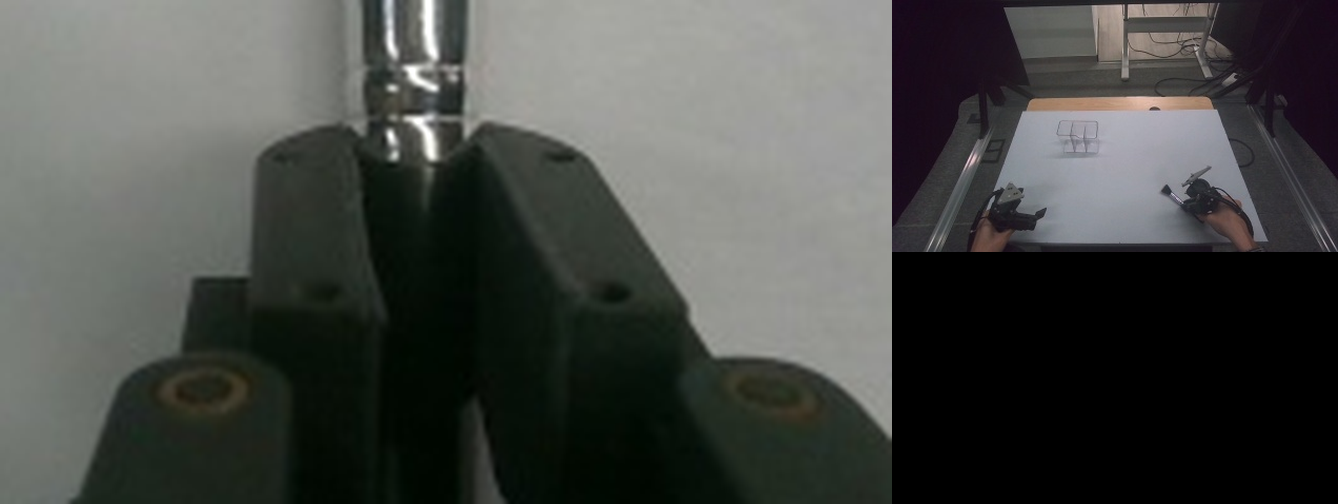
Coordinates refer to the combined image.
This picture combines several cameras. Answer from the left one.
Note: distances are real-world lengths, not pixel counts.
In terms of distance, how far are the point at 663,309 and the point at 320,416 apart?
0.023 m

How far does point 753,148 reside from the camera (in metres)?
0.116

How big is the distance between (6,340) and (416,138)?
2.12 inches

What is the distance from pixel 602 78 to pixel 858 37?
2.6 centimetres

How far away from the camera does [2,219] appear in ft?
0.372

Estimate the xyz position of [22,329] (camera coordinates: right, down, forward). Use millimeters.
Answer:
(-46, 9, 114)

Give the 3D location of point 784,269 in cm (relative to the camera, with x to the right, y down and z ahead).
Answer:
(3.4, 0.2, 11.7)

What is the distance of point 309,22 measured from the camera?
11.4cm

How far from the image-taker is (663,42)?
0.115 metres

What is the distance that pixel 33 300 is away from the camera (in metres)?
0.114

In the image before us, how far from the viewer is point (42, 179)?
11.3 centimetres

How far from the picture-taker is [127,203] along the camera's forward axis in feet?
0.374

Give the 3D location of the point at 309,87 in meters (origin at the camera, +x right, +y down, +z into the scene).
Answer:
(-0.015, -0.017, 0.114)

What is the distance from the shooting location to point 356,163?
90 mm

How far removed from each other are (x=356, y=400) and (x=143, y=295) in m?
0.050

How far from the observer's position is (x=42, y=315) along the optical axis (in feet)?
0.375

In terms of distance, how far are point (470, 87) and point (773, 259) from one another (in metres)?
0.041

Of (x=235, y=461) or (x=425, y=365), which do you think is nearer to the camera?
(x=235, y=461)
